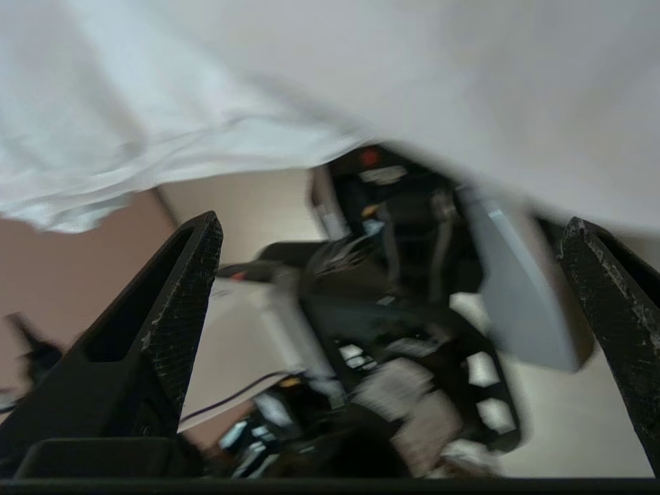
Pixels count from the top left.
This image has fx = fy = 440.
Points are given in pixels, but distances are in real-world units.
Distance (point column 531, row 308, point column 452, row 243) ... 183 mm
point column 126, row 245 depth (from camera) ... 2199 mm
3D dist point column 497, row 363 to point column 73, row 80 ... 448 mm
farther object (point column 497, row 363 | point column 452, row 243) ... point column 452, row 243
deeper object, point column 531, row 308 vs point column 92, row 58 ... point column 531, row 308
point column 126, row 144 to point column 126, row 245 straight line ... 1891 mm
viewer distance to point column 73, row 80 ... 420 mm
